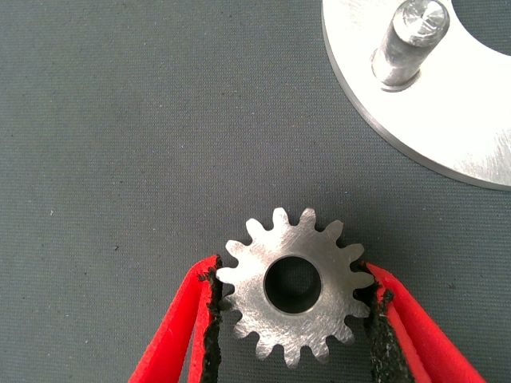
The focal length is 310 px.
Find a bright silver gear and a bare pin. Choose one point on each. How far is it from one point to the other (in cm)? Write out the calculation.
Bright silver gear: at (331, 307), depth ~ 8.1 cm
Bare pin: at (407, 39), depth ~ 7.7 cm
Gap in the image plane ~ 7.1 cm
Depth gap = 8.1 - 7.7 = 0.4 cm
Total distance = sqrt(gap in the image plane**2 + depth gap**2) = sqrt(7.1**2 + 0.4**2) = 7.1 cm
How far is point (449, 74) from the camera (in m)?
0.100
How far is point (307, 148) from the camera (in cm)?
10.9
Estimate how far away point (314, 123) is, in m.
0.110
